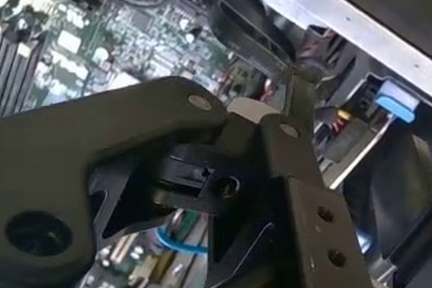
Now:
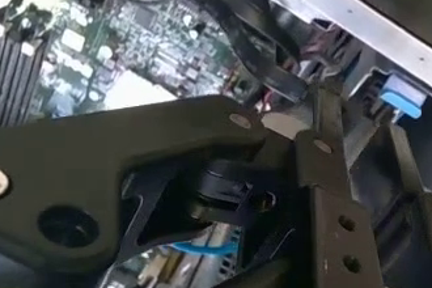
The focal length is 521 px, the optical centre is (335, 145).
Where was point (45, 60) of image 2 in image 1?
[40, 61]
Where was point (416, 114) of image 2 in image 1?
[409, 118]
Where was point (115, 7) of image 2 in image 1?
[113, 10]
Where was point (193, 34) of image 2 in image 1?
[189, 38]
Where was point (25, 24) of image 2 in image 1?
[21, 25]
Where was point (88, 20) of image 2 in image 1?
[84, 22]
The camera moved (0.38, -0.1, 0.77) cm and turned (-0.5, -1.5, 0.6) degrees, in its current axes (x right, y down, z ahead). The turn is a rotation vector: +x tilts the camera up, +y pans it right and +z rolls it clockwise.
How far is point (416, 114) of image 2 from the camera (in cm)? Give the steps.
In image 1: (409, 118)
Lens distortion: small
Without the rotation = (409, 118) rotated by (0.5, 1.5, -0.6) degrees = (423, 112)
Parallax in x = 423 - 416 = 7 px, too small to triangulate
Estimated depth ≈ 19.2 cm
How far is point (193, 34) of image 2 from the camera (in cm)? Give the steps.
In image 1: (189, 38)
Lens distortion: small
Without the rotation = (189, 38) rotated by (0.5, 1.5, -0.6) degrees = (202, 35)
Parallax in x = 202 - 193 = 9 px, too small to triangulate
Estimated depth ≈ 32.8 cm
